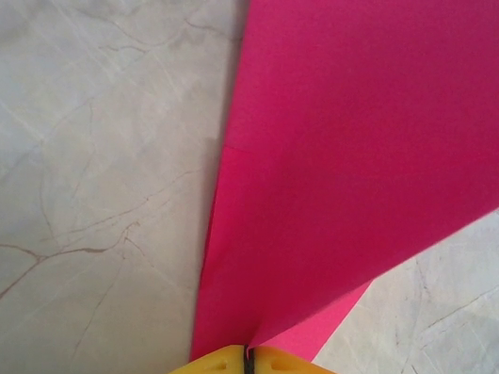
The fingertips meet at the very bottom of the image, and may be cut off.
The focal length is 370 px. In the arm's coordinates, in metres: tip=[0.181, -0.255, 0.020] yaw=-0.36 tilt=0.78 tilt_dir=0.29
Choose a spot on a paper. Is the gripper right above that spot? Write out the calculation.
Paper: pixel (334, 211)
Spot straight below the gripper: (237, 361)
Gap right in the picture ≈ 0.027 m
Gap up in the picture ≈ 0.039 m
Picture right, in the arm's axes = (cos(yaw), sin(yaw)) = (cos(-0.36), sin(-0.36)) = (0.936, -0.352)
Picture up, in the arm's axes = (-sin(yaw), cos(yaw)) = (0.352, 0.936)
Move = gap right × picture right + gap up × picture up = 0.027 × (0.936, -0.352) + 0.039 × (0.352, 0.936) = (0.039, 0.027) m
New position = tip + move = (0.181, -0.255) + (0.039, 0.027) = (0.220, -0.228) m
Distance to move = √(0.039² + 0.027²) = 0.047 m
Lined up (within 0.02 m)? 0.047 ≥ 0.02, so no
